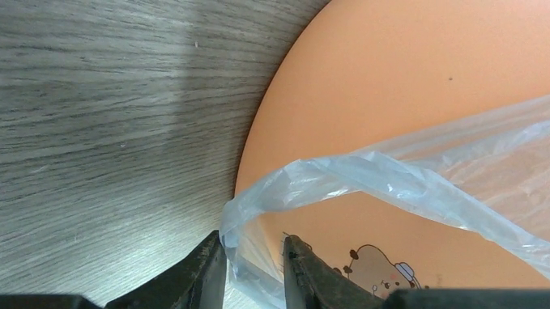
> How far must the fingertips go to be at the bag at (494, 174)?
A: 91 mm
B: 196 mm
A
